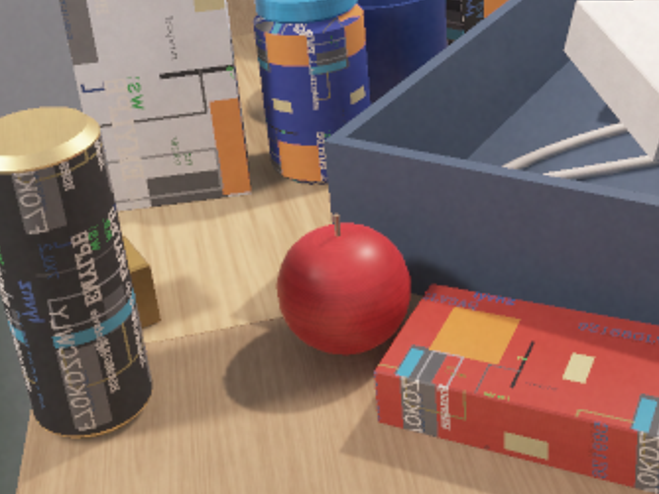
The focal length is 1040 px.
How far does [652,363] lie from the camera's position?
0.412m

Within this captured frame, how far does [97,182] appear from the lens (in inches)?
15.49

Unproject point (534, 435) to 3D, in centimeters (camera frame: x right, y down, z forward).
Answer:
(7.7, 7.0, 40.3)

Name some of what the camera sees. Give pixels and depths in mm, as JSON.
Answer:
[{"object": "can", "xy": [61, 268], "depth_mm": 395}]

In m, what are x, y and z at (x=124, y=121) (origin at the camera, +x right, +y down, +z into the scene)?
(-0.117, -0.072, 0.582)

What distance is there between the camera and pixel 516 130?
25.60 inches

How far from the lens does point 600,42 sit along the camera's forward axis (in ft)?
1.592

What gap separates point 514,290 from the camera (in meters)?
0.478

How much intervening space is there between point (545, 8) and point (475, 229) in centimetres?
26.8

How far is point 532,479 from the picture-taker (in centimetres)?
40.4

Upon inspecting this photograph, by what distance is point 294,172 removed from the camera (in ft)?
2.009

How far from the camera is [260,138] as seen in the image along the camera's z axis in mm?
682
